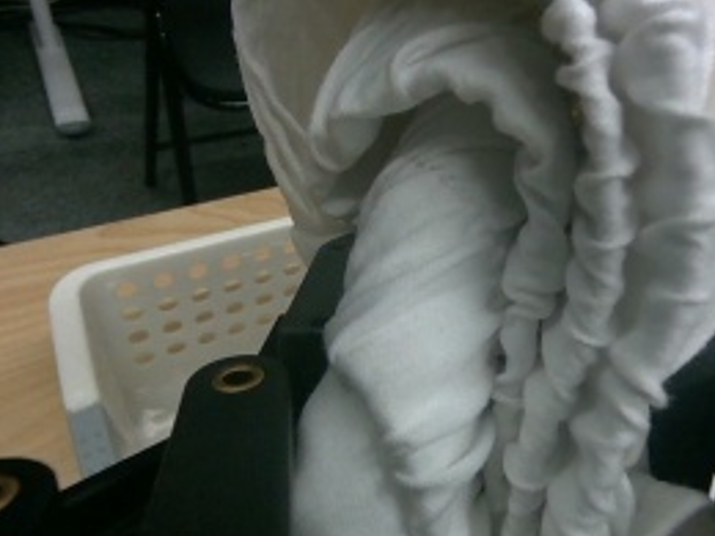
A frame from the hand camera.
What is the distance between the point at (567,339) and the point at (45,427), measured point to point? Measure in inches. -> 11.4 in
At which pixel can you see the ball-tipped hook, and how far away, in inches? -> I don't see a ball-tipped hook.
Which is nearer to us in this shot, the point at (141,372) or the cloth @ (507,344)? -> The cloth @ (507,344)
